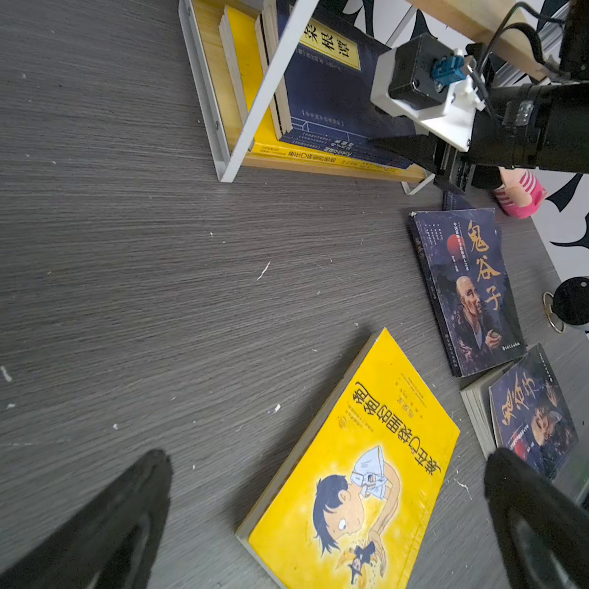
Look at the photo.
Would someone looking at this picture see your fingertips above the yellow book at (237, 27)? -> no
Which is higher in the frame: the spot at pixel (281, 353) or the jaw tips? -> the spot at pixel (281, 353)
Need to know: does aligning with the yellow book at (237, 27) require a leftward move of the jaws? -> yes
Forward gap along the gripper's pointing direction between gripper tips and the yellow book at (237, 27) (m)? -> 0.332 m
